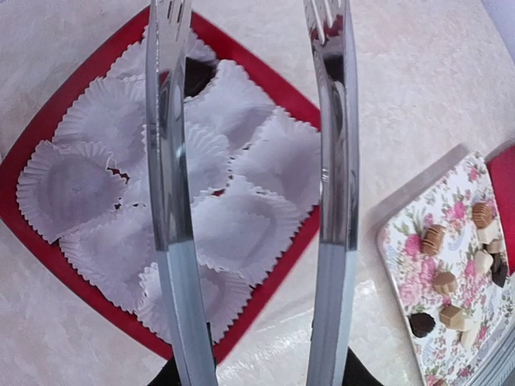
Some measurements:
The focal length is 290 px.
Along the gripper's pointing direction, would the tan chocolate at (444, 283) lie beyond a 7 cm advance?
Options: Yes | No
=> Yes
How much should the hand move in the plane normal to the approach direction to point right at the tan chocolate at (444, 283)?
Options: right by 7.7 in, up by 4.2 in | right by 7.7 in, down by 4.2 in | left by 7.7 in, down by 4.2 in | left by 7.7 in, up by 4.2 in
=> right by 7.7 in, down by 4.2 in
